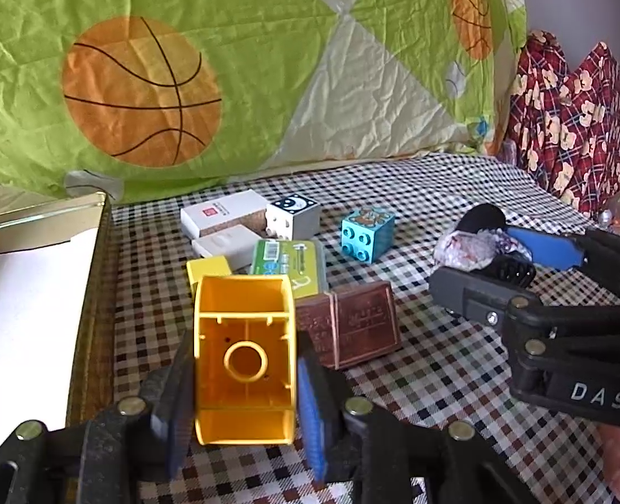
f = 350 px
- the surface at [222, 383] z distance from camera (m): 0.10
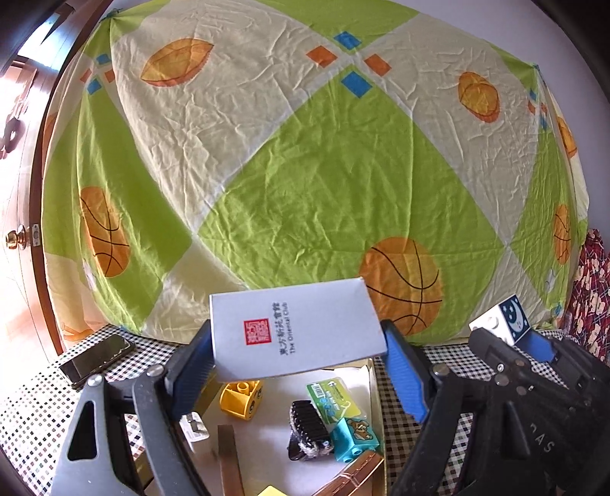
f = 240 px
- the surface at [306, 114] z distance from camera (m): 0.27
